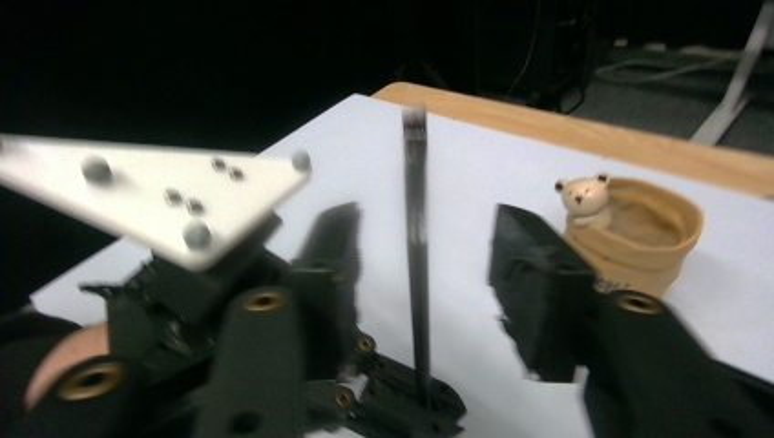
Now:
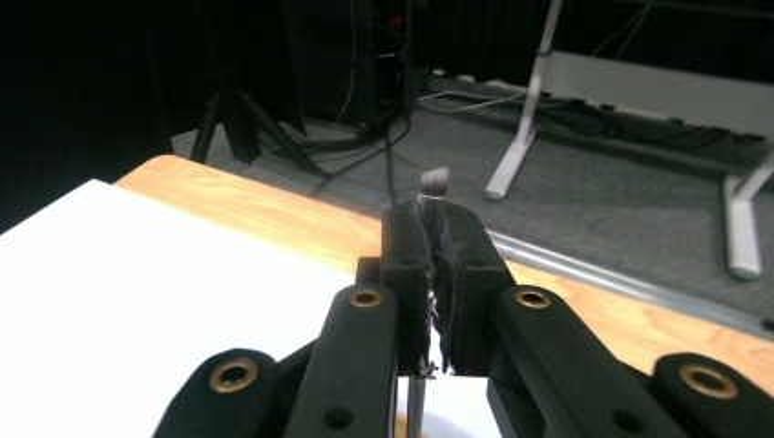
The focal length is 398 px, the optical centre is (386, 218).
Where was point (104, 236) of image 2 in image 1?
[373, 124]
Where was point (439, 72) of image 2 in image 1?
[620, 43]
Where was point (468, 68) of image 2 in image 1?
[660, 31]
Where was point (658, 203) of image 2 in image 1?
out of view
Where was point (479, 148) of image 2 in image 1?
[666, 119]
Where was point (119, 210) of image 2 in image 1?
[379, 110]
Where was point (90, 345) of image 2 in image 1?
[380, 181]
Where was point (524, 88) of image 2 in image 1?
[736, 49]
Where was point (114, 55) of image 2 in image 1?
[333, 30]
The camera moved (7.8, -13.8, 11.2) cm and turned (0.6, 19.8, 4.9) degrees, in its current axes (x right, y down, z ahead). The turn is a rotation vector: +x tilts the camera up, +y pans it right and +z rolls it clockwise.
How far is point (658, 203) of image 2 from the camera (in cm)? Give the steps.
In image 1: out of view, so can't triangulate
Estimated depth ≈ 140.1 cm
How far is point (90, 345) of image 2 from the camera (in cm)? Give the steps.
In image 1: (380, 181)
Lens distortion: small
Without the rotation = (380, 181) rotated by (-0.6, -19.8, -4.9) degrees = (233, 190)
Parallax in y = 190 − 345 = -155 px
Pixels from centre = 190 − 218 = -28 px
Depth = (focal length × move down − pixels from centre × move ahead) / parallax = (398 × (-13.8) − (-28) × 11.2) / (-155) = (-5492.4 − (-313.6)) / (-155) = -5178.8 / (-155) = 33.4 cm
